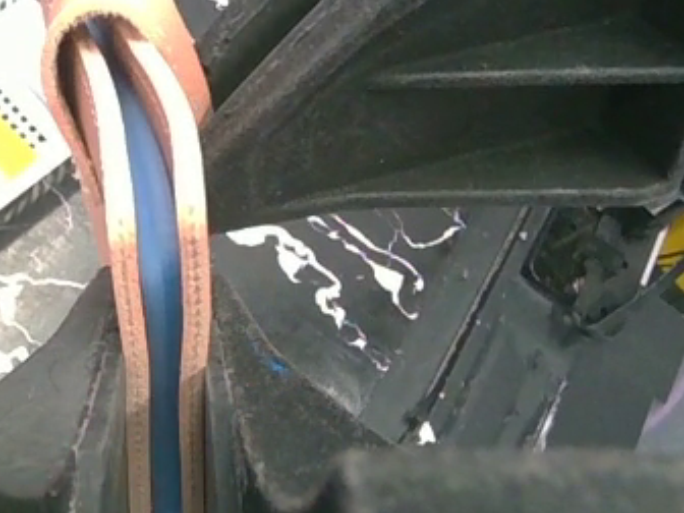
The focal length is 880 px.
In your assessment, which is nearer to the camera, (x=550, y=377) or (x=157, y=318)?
(x=157, y=318)

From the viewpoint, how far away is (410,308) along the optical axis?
1.766 ft

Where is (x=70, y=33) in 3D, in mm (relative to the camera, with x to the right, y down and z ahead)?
(-37, -31, 115)

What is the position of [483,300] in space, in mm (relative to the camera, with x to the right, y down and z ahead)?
(82, 25, 563)

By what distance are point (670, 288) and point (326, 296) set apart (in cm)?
24.3

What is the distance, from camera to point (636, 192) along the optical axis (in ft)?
0.49

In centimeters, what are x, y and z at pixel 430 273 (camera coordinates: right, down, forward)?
(5.1, 0.9, 55.3)

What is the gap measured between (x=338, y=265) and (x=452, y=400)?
0.10m

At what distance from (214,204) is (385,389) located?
391 millimetres

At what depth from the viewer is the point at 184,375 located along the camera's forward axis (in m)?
0.11

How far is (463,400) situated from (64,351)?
17.67 inches

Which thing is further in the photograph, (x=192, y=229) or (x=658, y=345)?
(x=658, y=345)

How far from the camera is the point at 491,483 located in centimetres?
3.5

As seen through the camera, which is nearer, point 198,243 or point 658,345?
point 198,243

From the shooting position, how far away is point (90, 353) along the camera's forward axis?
0.10 m

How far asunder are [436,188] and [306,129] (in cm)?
2.6

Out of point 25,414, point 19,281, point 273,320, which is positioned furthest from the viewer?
point 273,320

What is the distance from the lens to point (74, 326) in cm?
10.9

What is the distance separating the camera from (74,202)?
47.1cm

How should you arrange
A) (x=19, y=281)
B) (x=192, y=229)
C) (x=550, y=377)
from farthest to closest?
1. (x=550, y=377)
2. (x=19, y=281)
3. (x=192, y=229)

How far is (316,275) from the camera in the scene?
520 millimetres

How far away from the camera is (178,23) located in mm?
121
